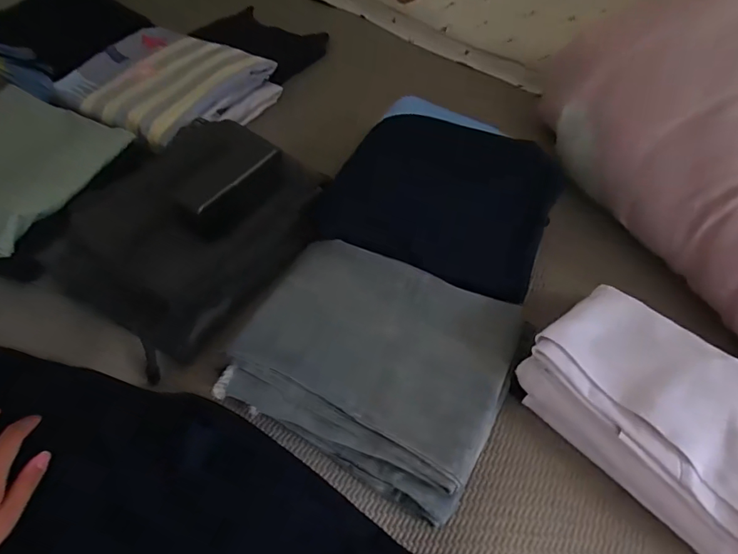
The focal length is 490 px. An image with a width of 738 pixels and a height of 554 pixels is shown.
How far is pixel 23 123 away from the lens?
2.029 ft

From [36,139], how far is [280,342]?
1.533 ft

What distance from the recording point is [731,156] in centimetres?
50.2

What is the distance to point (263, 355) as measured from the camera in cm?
47.4

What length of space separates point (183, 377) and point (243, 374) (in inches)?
3.81

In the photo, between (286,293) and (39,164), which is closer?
(286,293)

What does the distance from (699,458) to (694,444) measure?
0.035ft

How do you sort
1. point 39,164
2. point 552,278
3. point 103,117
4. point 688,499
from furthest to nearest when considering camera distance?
point 103,117 > point 39,164 > point 552,278 > point 688,499

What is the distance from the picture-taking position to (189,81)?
0.783 metres

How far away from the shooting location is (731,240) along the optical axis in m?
0.496

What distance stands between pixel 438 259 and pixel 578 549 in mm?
287

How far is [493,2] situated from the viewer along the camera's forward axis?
94.0cm

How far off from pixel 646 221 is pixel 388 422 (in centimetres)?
38.5

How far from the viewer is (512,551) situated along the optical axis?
409mm

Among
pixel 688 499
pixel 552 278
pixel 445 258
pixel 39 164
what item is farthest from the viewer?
pixel 39 164

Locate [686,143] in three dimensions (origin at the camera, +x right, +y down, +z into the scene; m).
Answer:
(0.339, -0.143, 0.527)

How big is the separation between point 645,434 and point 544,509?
0.109 metres

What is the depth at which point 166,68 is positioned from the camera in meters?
0.807

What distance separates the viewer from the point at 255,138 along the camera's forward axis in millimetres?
671

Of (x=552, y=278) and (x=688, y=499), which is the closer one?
(x=688, y=499)

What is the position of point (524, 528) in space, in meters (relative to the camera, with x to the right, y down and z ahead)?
(0.133, 0.217, 0.420)

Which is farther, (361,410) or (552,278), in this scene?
(552,278)

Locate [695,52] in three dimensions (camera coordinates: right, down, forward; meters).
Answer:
(0.348, -0.239, 0.527)
